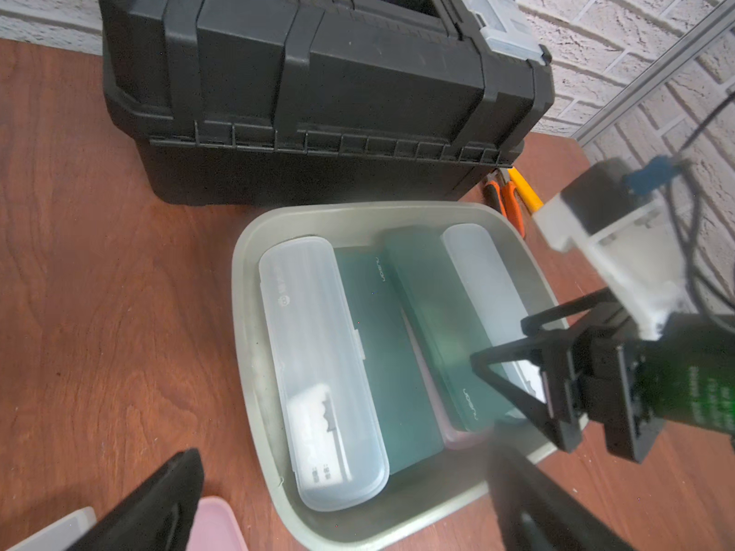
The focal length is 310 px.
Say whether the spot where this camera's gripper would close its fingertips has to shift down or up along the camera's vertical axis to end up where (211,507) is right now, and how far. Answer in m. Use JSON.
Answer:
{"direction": "down", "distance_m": 0.102}

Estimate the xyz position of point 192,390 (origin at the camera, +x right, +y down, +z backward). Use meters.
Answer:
(-0.146, 0.090, -0.245)

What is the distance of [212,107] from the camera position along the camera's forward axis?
21.9 cm

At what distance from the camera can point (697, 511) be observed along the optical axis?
0.42m

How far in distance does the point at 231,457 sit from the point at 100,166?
11.28 inches

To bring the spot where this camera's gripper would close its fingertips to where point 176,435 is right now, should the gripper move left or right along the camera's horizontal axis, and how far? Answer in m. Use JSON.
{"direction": "left", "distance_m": 0.143}

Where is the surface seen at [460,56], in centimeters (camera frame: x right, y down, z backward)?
(7.9, -17.6, -27.6)

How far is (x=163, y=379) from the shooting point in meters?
0.24

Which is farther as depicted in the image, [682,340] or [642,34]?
[642,34]

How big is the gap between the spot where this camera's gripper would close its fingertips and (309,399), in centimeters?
17.3

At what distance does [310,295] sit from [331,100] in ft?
0.51

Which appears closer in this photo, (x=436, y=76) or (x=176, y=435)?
(x=176, y=435)

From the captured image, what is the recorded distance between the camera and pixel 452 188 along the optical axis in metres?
0.41

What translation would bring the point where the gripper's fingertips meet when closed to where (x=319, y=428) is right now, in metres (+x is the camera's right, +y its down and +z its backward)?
(-0.034, 0.064, -0.154)

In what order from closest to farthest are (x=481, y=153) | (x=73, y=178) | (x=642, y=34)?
(x=73, y=178), (x=481, y=153), (x=642, y=34)

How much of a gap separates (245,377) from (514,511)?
177mm

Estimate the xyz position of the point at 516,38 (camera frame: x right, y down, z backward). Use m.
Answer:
(0.148, -0.221, -0.326)

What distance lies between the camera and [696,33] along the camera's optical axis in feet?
1.96

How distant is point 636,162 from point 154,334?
0.92m

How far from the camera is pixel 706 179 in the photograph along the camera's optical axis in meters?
0.61

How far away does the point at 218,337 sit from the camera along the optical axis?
270 millimetres

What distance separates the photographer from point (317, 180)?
0.32m

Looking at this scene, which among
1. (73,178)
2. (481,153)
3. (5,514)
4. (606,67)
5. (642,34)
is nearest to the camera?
(5,514)

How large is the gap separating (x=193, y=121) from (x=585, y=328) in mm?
301

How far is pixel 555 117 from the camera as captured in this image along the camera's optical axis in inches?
27.85

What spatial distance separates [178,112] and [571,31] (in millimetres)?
623

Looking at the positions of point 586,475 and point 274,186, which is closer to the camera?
point 274,186
